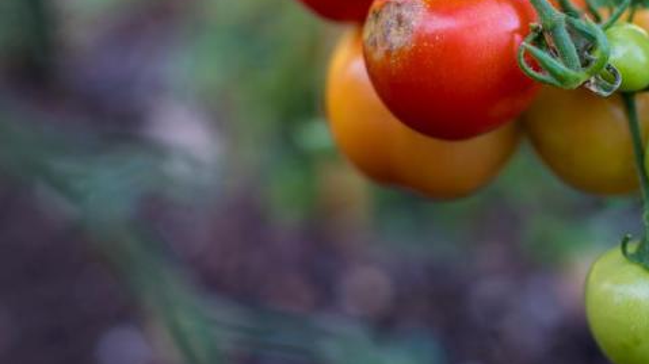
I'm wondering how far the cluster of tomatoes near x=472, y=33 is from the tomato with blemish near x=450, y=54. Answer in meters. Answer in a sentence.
The straight-line distance between the tomato with blemish near x=450, y=54 and the cluster of tomatoes near x=472, y=33 is 0.007 metres.

